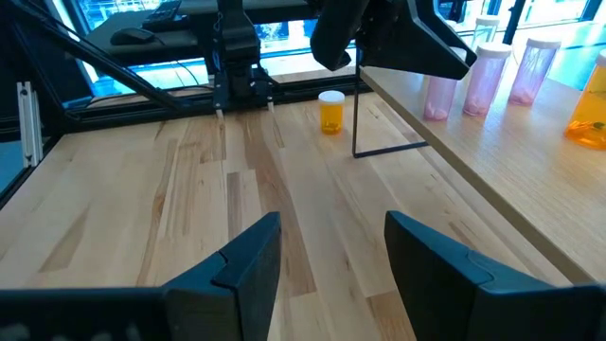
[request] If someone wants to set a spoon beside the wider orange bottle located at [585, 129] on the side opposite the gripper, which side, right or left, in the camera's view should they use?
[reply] right
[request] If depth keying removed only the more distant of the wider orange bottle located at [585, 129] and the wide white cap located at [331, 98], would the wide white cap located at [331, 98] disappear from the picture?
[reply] yes
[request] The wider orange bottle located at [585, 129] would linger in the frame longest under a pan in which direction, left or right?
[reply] right
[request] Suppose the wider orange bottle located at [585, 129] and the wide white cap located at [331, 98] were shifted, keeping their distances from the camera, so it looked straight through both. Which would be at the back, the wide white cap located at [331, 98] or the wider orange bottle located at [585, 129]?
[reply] the wide white cap
